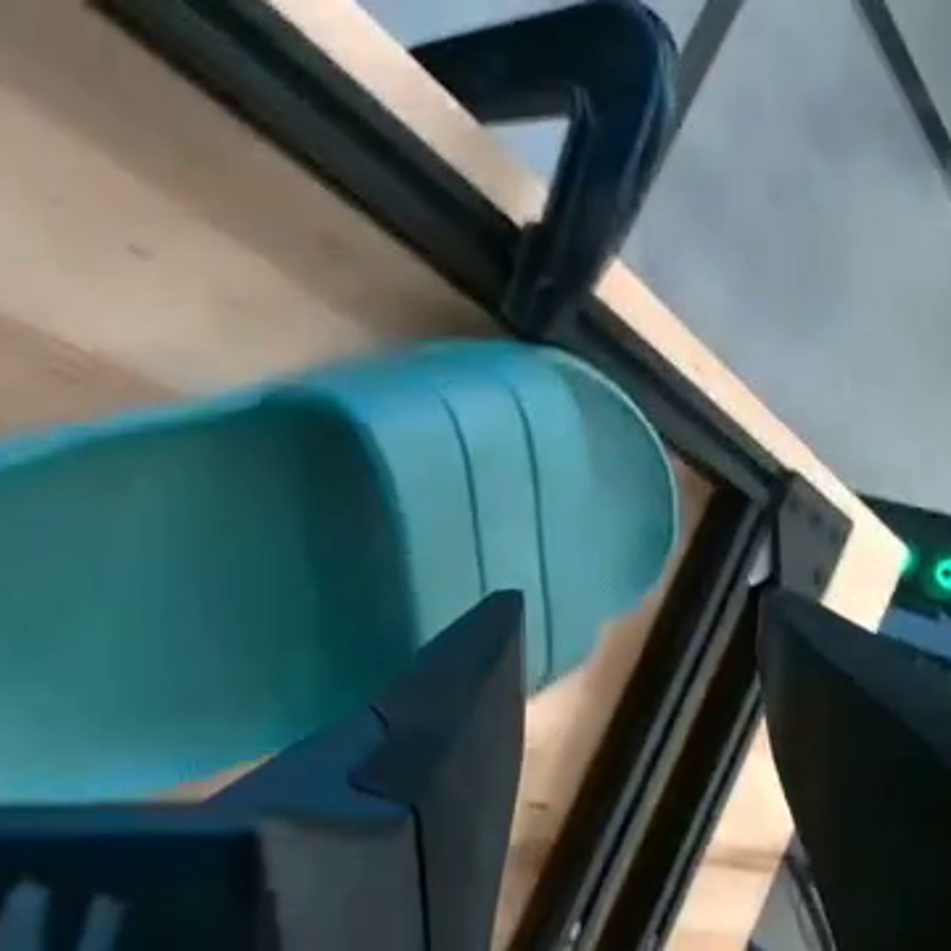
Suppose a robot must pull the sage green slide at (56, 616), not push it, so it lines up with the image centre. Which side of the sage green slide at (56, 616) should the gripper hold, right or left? right
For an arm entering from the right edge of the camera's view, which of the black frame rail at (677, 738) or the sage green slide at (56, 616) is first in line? the black frame rail
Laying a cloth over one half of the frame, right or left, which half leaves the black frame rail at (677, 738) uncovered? left
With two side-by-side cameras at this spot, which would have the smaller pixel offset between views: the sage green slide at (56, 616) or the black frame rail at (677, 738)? the black frame rail
